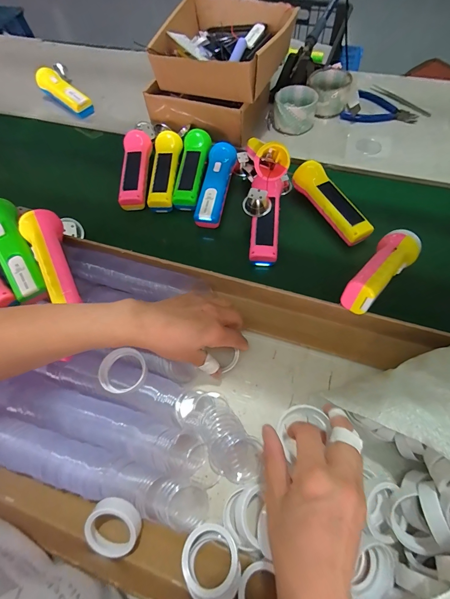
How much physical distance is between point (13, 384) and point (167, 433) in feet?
0.671

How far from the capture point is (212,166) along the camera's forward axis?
1.672ft

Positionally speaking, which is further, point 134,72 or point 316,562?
point 134,72

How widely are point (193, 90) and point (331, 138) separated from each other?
288 mm

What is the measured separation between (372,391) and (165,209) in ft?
1.366

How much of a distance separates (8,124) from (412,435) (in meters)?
1.009

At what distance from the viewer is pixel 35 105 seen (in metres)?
0.691

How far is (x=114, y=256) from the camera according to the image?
1.374 ft

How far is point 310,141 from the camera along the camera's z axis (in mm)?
583

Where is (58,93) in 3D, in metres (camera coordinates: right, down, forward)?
(-0.377, -0.467, 0.657)

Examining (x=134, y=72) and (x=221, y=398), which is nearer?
(x=221, y=398)

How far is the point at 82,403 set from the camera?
352mm

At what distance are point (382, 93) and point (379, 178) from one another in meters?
0.263

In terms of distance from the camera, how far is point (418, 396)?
0.903 feet

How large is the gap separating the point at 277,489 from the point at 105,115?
0.802m

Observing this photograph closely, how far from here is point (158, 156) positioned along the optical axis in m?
0.539

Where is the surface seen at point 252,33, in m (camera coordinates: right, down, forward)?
(0.051, -0.490, 0.535)

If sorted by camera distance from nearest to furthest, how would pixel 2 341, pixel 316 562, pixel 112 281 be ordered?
pixel 316 562, pixel 2 341, pixel 112 281

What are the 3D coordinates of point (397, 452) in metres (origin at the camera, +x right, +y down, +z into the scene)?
(0.192, 0.171, 0.325)

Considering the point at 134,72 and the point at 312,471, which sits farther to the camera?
the point at 134,72

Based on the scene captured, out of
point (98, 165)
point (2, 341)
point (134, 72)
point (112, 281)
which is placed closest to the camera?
point (2, 341)

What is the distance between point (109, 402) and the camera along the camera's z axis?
13.90 inches

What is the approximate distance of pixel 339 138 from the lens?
0.580 meters
